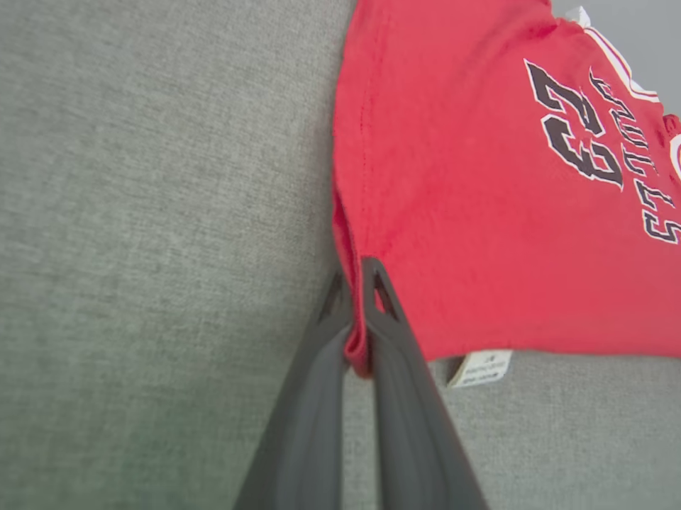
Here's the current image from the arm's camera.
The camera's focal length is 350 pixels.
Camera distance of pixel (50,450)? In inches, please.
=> ~3.4 inches.
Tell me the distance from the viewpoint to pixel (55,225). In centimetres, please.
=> ~9.8 centimetres.
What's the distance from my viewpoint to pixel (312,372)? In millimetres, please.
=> ~68 millimetres.
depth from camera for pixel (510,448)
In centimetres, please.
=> ~13.6 centimetres.
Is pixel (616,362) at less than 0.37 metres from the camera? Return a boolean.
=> True
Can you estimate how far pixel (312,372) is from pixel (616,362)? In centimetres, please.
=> ~18.9 centimetres.
